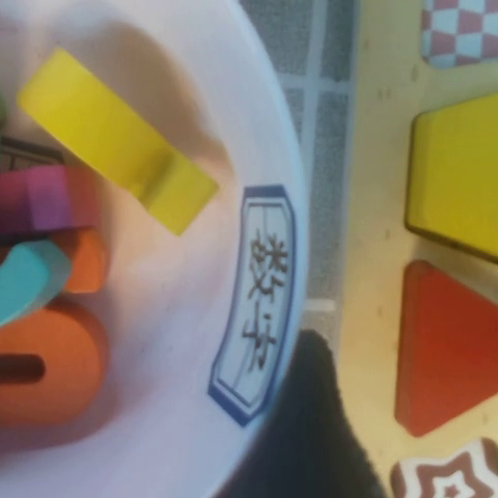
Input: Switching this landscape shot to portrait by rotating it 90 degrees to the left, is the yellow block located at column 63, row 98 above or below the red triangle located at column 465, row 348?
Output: below
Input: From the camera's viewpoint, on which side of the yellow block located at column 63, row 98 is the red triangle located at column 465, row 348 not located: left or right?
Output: left
